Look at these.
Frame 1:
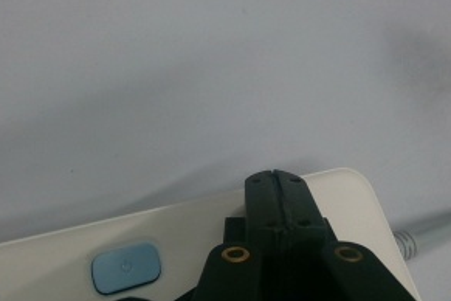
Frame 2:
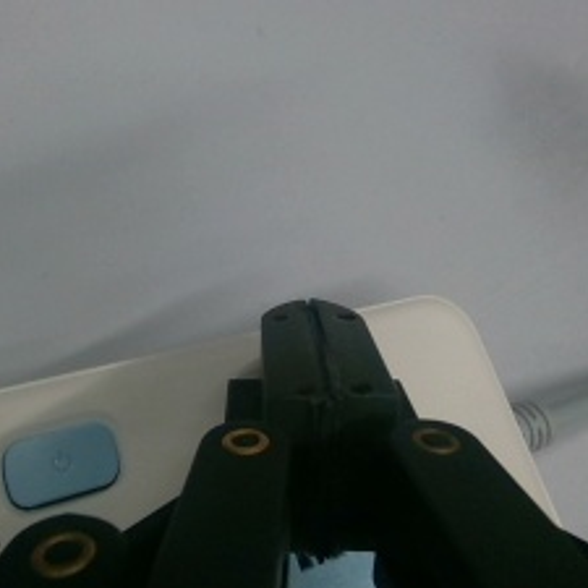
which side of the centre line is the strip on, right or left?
left
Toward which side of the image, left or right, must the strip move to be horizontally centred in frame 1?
right
